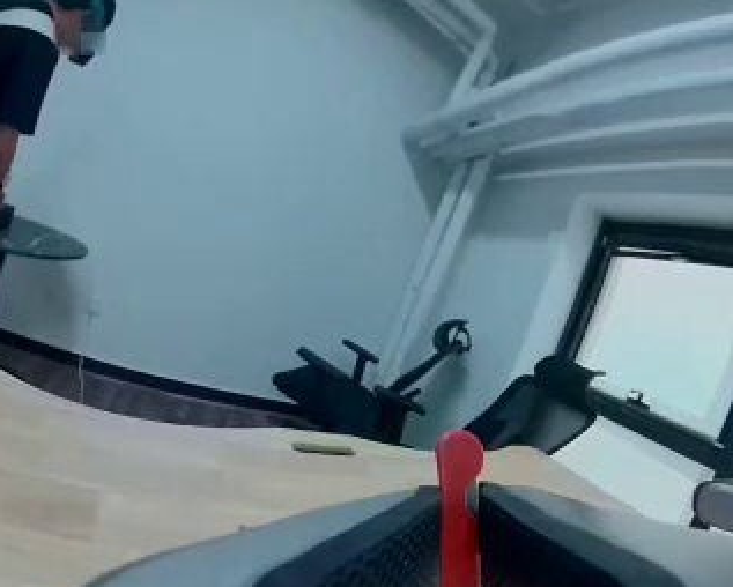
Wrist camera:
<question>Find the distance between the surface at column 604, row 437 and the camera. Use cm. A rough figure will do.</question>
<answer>About 121 cm.</answer>
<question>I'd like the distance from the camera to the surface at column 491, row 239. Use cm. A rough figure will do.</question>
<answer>About 189 cm from the camera.</answer>
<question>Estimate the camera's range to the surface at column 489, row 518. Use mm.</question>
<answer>Approximately 86 mm.</answer>
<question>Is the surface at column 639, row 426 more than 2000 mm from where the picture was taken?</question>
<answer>no</answer>
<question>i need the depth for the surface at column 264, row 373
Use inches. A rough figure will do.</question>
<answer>Maybe 84 in.</answer>
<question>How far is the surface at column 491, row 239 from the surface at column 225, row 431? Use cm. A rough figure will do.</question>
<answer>They're about 173 cm apart.</answer>
